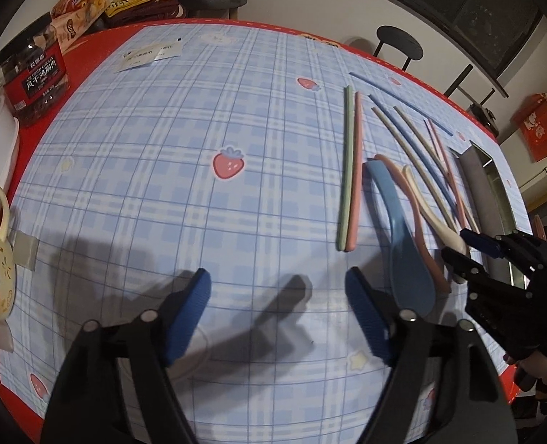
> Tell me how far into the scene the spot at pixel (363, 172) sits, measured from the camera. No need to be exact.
About 19 centimeters
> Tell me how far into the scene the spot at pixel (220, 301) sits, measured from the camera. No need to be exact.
About 13 centimeters
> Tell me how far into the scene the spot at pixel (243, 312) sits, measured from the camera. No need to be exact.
About 13 centimeters
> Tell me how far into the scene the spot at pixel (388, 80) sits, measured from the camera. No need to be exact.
About 30 centimeters
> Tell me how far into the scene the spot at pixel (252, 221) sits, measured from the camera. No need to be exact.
About 15 centimeters
